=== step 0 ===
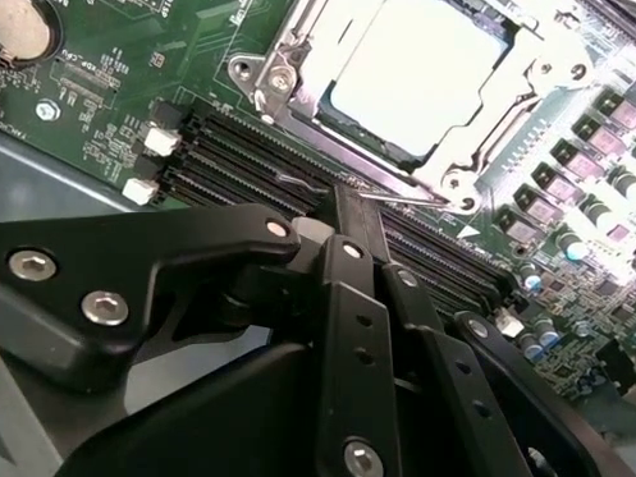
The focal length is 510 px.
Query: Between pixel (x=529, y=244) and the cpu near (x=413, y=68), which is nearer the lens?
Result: the cpu near (x=413, y=68)
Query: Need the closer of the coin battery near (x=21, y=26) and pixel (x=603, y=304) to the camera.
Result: the coin battery near (x=21, y=26)
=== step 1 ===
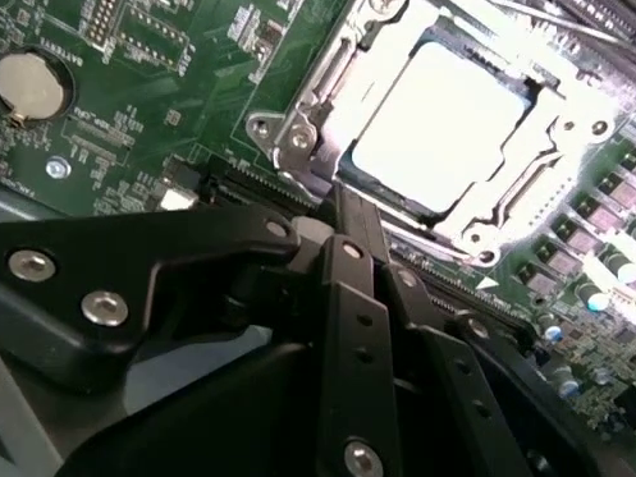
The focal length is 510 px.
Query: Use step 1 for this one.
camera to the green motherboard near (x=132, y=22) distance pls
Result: 14.9 centimetres
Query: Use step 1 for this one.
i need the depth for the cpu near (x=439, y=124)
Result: 15.7 centimetres
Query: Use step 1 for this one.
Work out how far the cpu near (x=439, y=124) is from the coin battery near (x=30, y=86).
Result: 12.4 centimetres
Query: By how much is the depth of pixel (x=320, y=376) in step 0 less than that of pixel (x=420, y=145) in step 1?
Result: 8.3 centimetres
